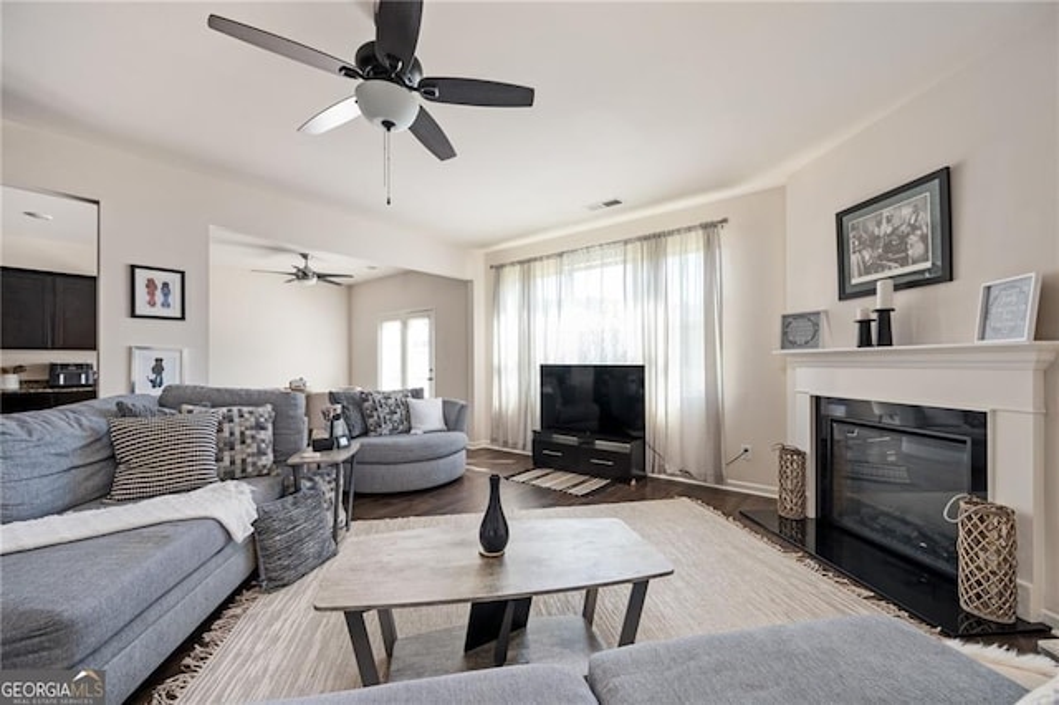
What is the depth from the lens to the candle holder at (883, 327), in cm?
259.8
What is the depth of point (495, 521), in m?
1.582
